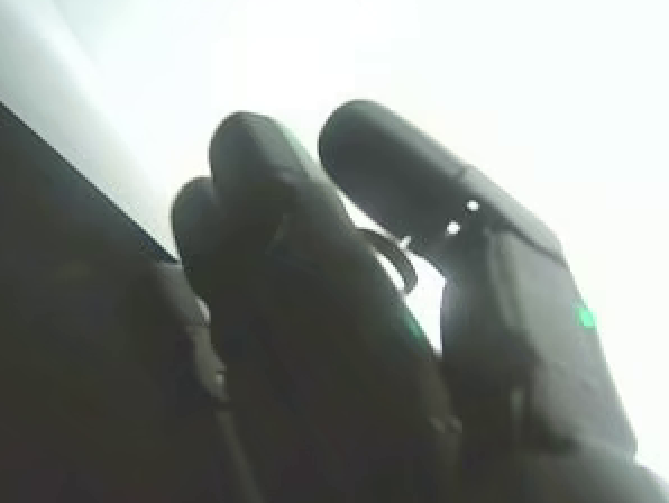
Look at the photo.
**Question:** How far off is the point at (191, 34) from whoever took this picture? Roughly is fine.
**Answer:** 555 mm

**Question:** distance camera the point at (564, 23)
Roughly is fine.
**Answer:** 456 mm

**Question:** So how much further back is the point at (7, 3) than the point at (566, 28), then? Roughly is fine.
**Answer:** 132 mm

